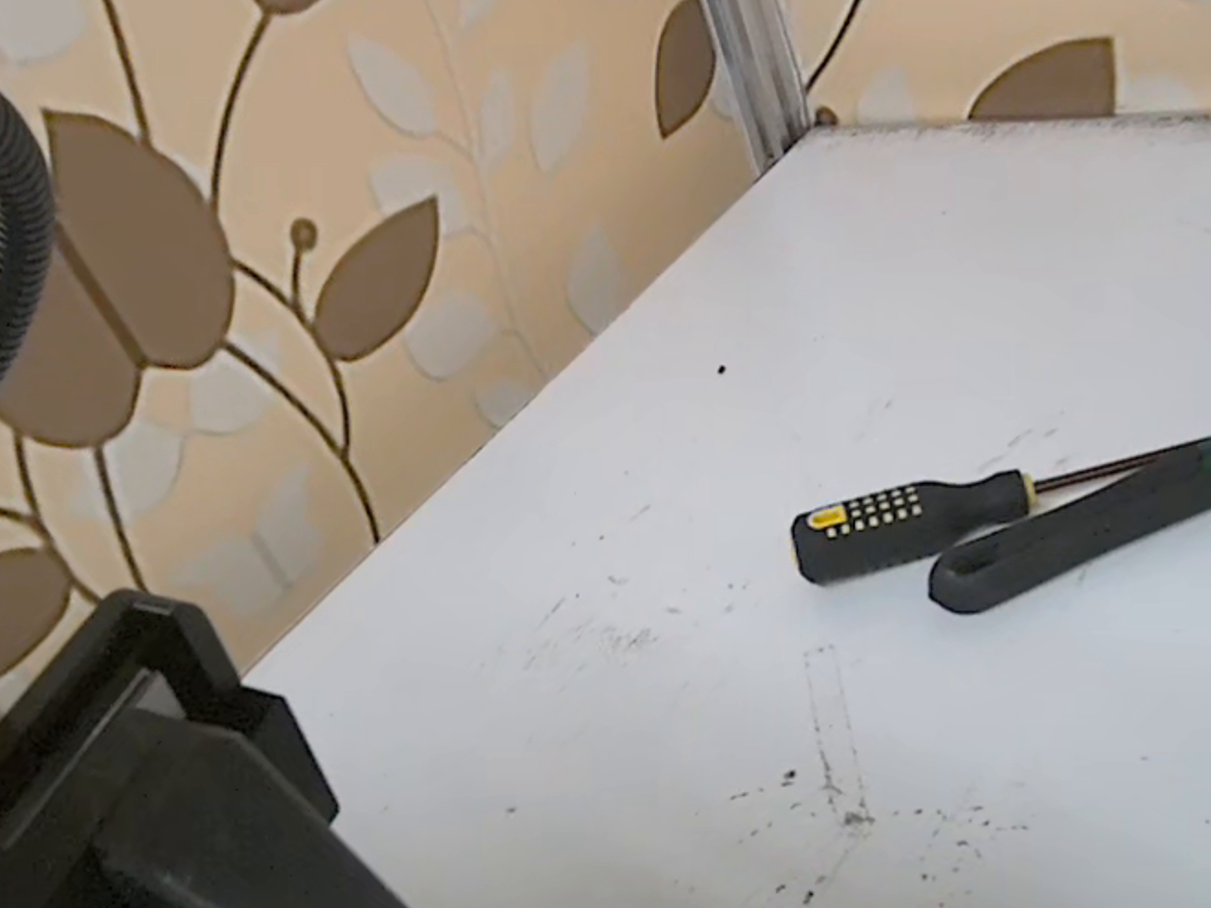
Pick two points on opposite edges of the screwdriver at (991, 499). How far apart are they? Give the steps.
Physical span ≈ 14.5 cm
Edge pixels: (795, 553), (1176, 450)
Span in pixels = √((1176 − 795)² + (553 − 450)²) = 395 px
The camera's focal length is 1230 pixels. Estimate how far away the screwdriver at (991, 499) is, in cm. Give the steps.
Depth = focal length × physical span ÷ span in pixels = 1230 × 14.5 ÷ 395 = 45.2 cm
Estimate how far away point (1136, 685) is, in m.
0.413
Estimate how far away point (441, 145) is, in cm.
74.1
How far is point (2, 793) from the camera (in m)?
0.155
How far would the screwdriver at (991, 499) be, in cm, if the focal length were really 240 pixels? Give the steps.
Depth = focal length × physical span ÷ span in pixels = 240 × 14.5 ÷ 395 = 8.8 cm
